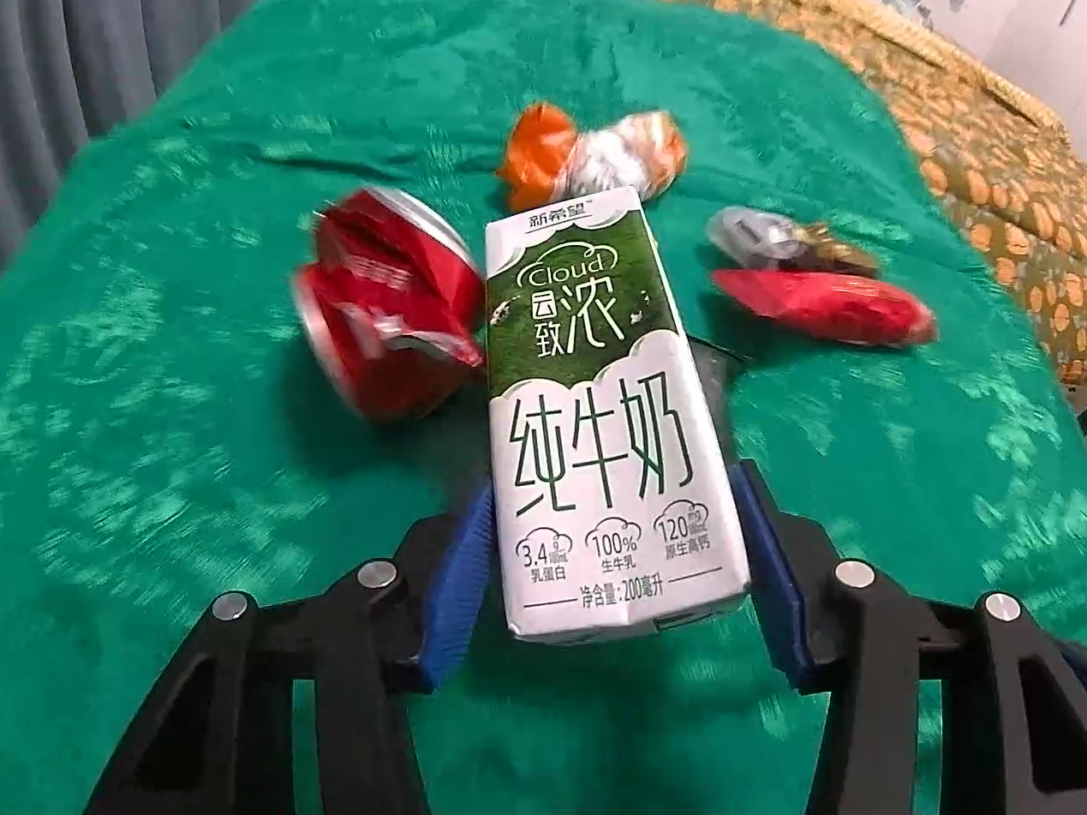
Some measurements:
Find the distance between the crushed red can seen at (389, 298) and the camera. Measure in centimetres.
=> 13.5 cm
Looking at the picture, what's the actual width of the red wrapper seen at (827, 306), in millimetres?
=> 29 mm
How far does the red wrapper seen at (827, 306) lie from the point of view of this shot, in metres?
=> 0.215 m
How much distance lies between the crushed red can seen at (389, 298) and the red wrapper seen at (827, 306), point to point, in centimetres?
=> 17.3 cm
